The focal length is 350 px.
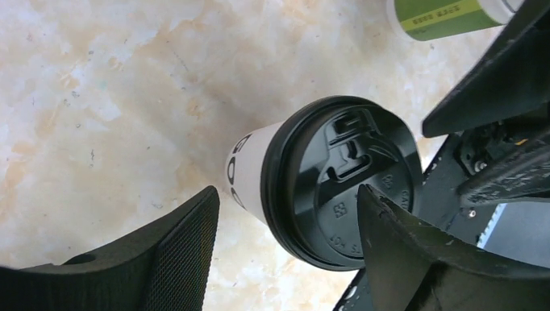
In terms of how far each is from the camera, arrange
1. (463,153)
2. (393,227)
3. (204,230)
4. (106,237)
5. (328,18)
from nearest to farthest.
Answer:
(393,227)
(204,230)
(106,237)
(328,18)
(463,153)

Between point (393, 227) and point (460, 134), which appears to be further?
point (460, 134)

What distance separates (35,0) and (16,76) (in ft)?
0.155

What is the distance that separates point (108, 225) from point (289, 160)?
0.141 metres

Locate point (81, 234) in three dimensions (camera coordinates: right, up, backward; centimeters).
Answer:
(-12.1, -5.0, -22.2)

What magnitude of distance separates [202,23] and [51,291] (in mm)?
236

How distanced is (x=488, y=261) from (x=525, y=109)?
5.58 inches

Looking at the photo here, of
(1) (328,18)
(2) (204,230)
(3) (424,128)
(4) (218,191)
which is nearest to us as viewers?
(2) (204,230)

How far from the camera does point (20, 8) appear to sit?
0.674ft

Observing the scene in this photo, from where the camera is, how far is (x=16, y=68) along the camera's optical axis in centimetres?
20.5

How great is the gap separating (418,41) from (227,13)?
0.207 m

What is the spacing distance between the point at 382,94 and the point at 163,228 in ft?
0.926

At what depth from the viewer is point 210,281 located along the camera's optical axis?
0.260 m

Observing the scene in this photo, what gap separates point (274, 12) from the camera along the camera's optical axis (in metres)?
0.279

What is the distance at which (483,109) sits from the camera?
16.9 cm

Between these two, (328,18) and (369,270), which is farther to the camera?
(328,18)

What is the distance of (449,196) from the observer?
37.2 cm

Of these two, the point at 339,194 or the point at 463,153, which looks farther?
the point at 463,153

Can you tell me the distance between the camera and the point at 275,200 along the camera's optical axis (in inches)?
6.21

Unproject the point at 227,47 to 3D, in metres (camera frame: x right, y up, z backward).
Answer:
(-0.036, 0.081, -0.262)

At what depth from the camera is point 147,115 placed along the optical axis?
0.238 metres

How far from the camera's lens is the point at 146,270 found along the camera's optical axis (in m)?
0.075

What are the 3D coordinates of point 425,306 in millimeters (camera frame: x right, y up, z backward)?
(33, -33, -76)
